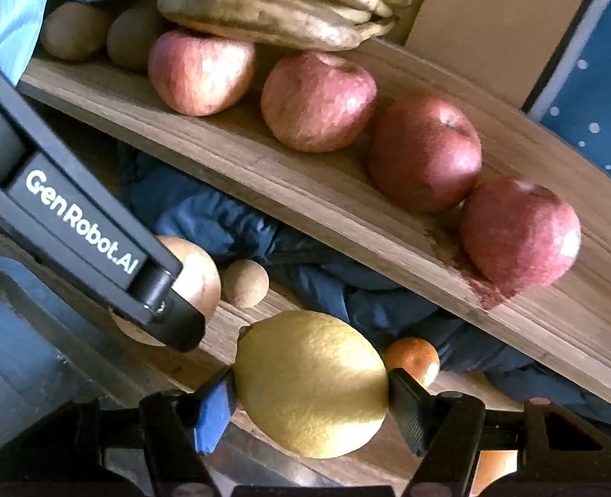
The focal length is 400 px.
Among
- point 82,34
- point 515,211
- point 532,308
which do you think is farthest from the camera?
point 82,34

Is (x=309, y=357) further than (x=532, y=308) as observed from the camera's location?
No

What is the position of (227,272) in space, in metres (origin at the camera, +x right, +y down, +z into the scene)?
(-0.047, 0.014, 0.240)

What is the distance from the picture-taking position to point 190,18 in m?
0.19

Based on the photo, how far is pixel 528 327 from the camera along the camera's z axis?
206 millimetres

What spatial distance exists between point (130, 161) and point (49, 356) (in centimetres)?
13.7

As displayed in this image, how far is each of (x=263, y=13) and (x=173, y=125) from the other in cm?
9.1

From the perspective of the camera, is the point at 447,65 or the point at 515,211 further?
the point at 447,65

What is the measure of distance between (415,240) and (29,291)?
0.23 metres

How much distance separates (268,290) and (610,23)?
282 millimetres

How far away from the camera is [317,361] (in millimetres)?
127

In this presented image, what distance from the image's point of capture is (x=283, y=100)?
214mm

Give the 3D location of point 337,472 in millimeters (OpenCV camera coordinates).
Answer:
(16, 116, 188)

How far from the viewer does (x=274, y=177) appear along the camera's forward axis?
0.23 m

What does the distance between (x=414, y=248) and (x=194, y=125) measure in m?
0.15

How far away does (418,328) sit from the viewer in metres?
0.24

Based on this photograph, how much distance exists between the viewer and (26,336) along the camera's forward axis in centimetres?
19.0

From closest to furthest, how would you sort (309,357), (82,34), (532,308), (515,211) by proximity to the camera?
1. (309,357)
2. (515,211)
3. (532,308)
4. (82,34)

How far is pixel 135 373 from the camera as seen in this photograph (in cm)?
19.1

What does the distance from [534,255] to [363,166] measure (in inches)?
4.58

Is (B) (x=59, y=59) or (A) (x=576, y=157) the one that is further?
(B) (x=59, y=59)

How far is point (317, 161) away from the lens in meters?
0.24

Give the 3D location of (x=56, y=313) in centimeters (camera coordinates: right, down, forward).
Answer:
(-14.0, 3.4, 19.5)
